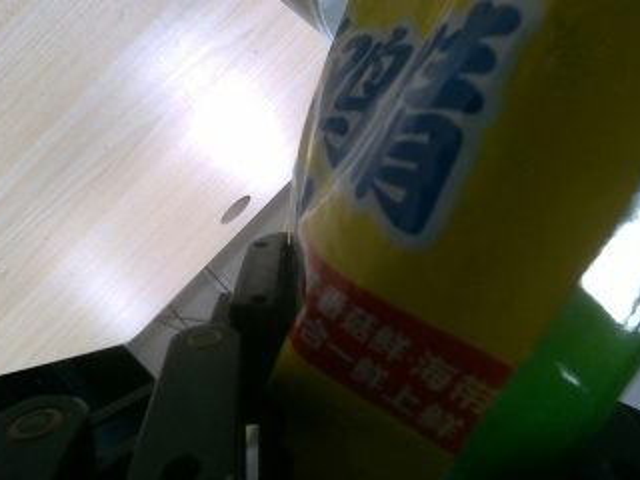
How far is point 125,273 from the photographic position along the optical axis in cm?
36.1

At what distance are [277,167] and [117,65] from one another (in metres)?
0.236

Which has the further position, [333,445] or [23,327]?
[23,327]

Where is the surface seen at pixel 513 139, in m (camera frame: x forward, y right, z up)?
(0.051, 0.022, 0.012)

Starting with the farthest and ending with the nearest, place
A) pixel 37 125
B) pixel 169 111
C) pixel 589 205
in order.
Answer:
pixel 169 111 → pixel 37 125 → pixel 589 205

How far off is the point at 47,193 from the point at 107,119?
0.053 m

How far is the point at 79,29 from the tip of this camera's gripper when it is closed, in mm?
153

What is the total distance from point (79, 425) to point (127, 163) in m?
0.227

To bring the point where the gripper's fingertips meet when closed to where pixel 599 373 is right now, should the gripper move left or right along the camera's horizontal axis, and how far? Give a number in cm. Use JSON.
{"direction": "right", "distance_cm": 3.2}

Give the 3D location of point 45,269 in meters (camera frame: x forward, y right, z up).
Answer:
(0.274, -0.179, -0.019)

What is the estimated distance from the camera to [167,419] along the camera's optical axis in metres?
0.059

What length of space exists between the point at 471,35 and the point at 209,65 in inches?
8.82

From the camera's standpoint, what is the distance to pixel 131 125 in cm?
23.6

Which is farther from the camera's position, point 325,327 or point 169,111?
point 169,111

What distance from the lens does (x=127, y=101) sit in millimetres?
221

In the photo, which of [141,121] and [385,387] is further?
[141,121]

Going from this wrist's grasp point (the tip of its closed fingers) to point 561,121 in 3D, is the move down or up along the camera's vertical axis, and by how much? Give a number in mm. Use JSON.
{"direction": "up", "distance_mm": 20}

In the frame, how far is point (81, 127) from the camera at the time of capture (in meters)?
0.211

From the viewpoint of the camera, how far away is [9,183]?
203 mm

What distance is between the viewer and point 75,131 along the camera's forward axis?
0.211 meters

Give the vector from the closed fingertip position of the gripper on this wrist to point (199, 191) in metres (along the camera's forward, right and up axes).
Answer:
(0.237, -0.102, 0.046)

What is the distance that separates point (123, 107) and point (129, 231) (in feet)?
0.392

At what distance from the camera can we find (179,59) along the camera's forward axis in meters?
0.227

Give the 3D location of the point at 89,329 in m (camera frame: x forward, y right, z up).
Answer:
(0.385, -0.210, -0.081)

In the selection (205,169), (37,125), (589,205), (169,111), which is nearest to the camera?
(589,205)

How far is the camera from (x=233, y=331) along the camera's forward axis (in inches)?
3.11

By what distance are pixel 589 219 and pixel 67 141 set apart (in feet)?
0.755
